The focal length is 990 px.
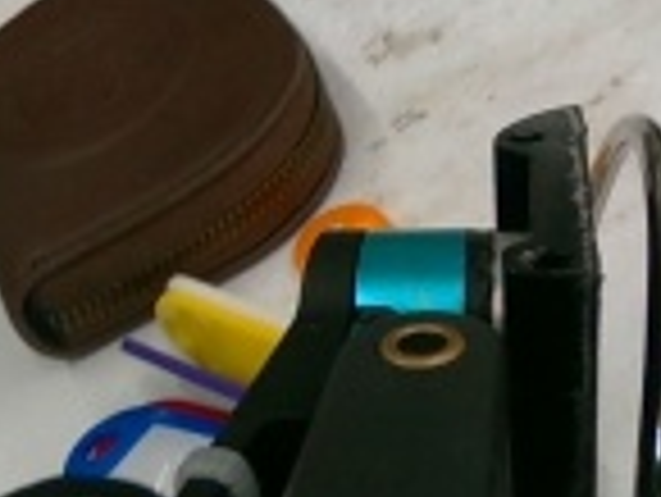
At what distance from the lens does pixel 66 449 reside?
0.216 metres

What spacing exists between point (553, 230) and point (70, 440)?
0.151 m

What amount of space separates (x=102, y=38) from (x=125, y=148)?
46 millimetres

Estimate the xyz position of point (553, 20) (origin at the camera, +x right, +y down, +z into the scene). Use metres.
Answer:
(0.057, -0.059, 0.248)

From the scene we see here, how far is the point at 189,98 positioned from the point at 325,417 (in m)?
0.171

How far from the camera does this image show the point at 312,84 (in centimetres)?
23.2

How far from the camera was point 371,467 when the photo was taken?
63mm

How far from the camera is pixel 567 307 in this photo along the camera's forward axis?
0.084 meters

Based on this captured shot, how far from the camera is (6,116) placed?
25.1 centimetres

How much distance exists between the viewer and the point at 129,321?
22.5 cm

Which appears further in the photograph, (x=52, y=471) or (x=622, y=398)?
(x=52, y=471)

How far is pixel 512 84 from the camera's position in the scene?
0.781ft

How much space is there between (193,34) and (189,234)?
2.26 inches

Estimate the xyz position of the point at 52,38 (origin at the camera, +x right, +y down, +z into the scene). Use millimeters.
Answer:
(-67, -52, 268)

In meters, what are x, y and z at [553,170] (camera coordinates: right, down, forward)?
(0.023, -0.008, 0.100)

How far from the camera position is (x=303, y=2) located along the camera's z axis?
0.292m

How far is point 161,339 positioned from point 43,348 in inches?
0.92

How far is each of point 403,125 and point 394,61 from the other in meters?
0.026

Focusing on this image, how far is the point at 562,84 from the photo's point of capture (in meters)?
0.231
